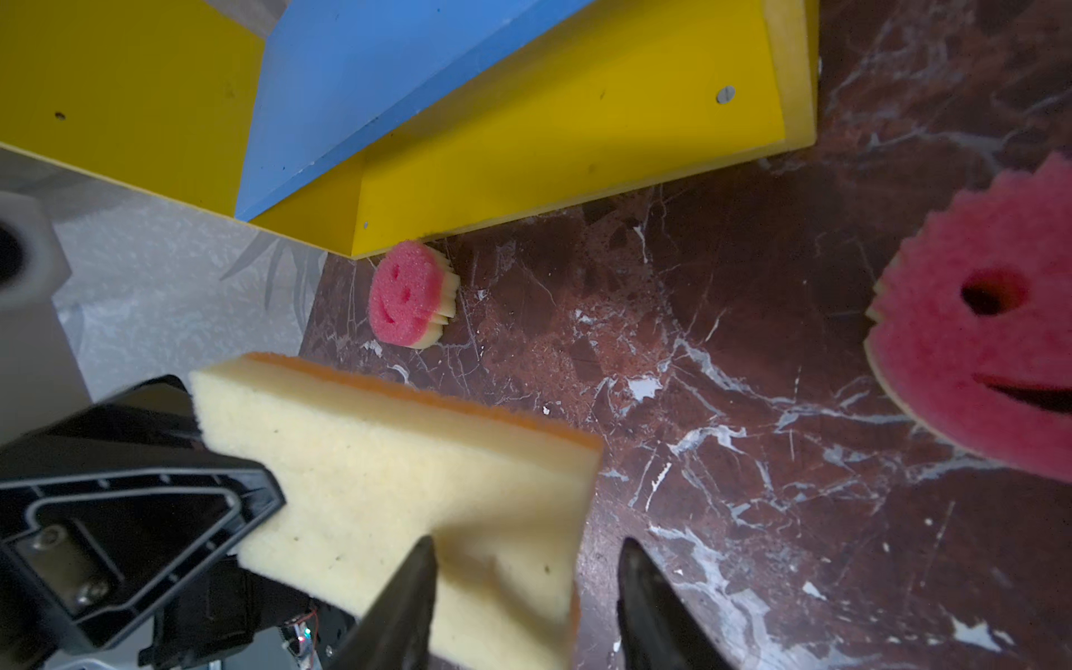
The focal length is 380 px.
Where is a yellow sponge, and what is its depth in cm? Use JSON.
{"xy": [392, 464], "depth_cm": 10.0}
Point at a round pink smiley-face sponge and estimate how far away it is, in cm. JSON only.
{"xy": [415, 282], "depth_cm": 35.9}
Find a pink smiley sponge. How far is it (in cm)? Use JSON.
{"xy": [969, 338], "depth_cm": 13.2}
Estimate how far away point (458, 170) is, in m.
0.382
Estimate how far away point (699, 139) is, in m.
0.229
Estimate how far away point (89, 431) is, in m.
0.136
